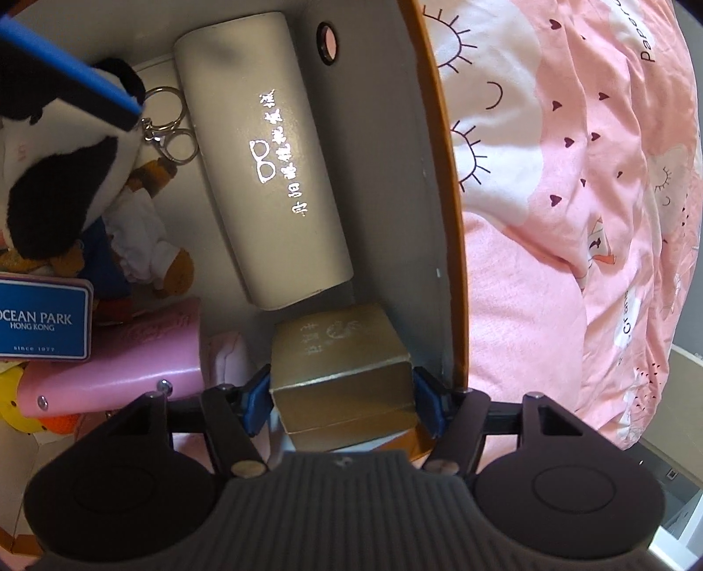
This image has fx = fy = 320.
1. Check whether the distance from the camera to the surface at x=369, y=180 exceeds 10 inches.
no
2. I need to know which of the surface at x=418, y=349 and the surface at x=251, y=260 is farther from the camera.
the surface at x=251, y=260
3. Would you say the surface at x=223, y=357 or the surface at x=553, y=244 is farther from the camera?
the surface at x=553, y=244
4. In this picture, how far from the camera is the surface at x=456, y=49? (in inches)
6.6 inches
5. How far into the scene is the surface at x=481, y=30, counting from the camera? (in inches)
6.2 inches
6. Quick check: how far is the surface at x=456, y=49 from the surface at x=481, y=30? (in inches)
1.1 inches
